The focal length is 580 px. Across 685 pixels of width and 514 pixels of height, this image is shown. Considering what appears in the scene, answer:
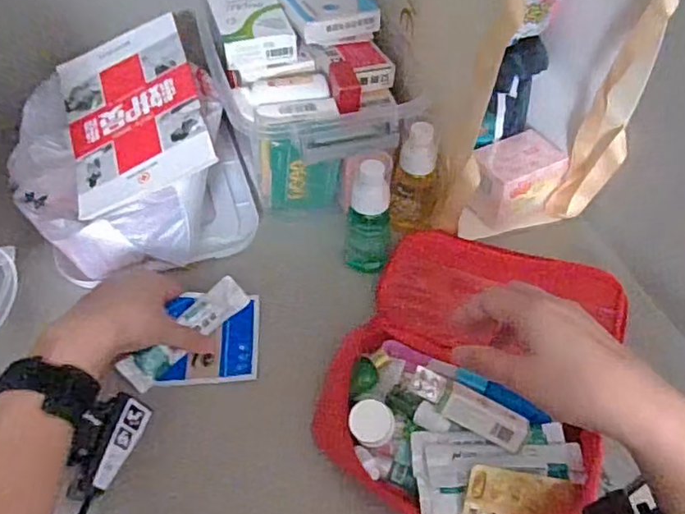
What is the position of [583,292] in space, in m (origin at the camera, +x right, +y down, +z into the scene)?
(0.240, 0.035, 0.561)

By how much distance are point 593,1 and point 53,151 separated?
57.5cm

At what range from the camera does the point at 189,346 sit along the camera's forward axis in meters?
0.537

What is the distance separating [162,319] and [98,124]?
220 millimetres

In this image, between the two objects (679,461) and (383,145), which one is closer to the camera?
(679,461)

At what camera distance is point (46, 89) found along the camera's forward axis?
0.642m

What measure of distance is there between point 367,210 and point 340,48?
20.4cm

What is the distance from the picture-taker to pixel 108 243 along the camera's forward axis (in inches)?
21.17

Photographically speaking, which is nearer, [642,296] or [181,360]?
[181,360]

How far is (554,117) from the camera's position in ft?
2.168

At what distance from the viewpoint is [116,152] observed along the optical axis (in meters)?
0.573

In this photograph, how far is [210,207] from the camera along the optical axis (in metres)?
0.656

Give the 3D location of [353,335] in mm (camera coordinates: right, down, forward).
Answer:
(11, 72, 531)

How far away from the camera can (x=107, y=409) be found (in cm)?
41.1

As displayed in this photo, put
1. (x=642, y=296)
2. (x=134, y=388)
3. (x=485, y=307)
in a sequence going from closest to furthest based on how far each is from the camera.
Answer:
(x=485, y=307) < (x=134, y=388) < (x=642, y=296)

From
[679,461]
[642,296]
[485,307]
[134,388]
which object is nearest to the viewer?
[679,461]

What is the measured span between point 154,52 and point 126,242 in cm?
21.0

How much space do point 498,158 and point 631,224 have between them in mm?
160

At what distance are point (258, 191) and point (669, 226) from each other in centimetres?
43.1

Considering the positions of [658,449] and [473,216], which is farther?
[473,216]

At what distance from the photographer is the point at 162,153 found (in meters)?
0.549

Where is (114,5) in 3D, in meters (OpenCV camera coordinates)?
(-0.260, -0.288, 0.678)

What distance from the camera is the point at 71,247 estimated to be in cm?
54.3
